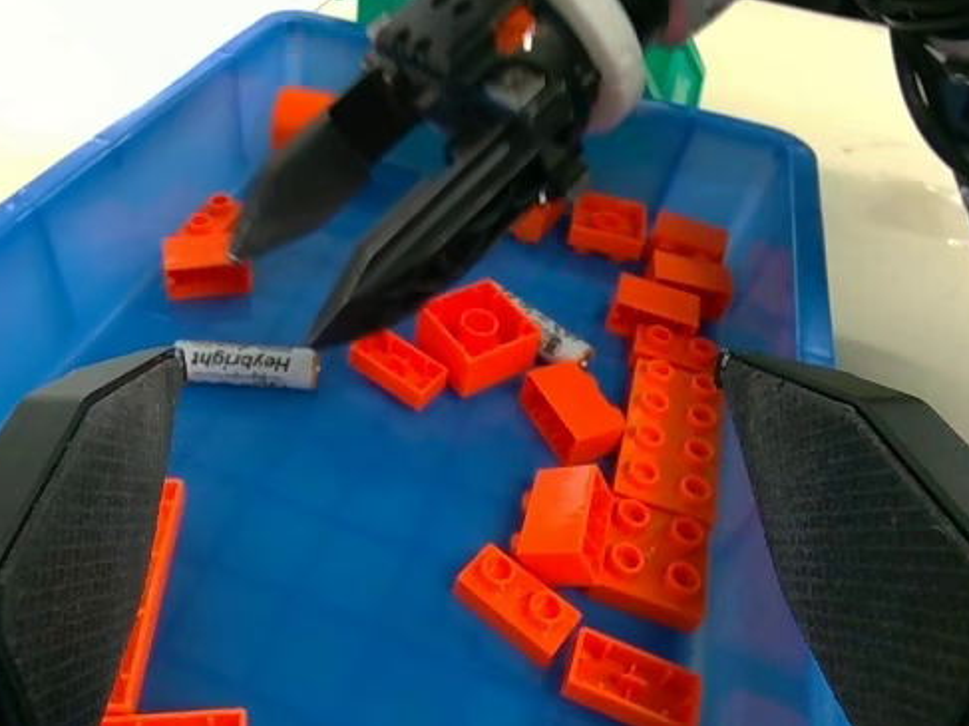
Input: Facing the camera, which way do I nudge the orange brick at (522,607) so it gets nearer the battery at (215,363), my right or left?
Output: right
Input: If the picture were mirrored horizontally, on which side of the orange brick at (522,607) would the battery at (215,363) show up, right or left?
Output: right
